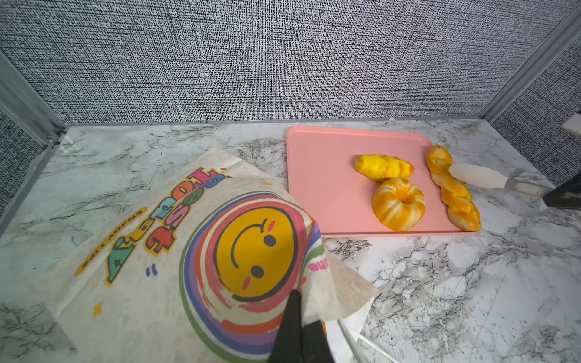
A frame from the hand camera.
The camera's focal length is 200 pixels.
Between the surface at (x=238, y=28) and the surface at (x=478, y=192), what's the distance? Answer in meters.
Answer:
about 0.616 m
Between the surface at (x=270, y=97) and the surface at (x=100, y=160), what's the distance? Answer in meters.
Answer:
about 0.358 m
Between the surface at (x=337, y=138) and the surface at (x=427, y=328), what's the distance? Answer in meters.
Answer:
about 0.378 m
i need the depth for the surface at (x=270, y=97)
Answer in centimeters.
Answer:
about 49.6 cm
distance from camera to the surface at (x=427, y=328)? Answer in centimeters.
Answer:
about 29.5 cm
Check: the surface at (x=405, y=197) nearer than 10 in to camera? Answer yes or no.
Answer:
no
